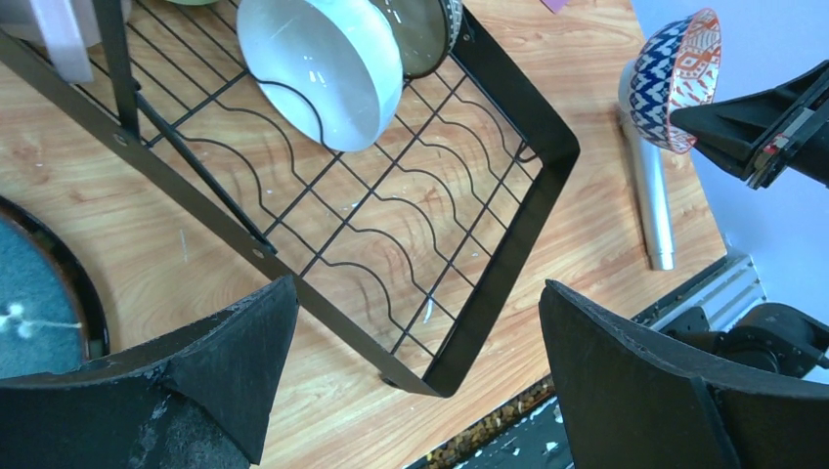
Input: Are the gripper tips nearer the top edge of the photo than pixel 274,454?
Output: Yep.
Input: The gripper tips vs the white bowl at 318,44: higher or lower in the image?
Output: Lower.
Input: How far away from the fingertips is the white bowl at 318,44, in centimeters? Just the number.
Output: 23
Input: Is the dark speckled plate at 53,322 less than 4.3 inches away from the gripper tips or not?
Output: Nope.
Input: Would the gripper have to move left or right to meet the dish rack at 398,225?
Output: left
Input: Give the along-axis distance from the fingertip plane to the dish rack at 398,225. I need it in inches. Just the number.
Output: 6
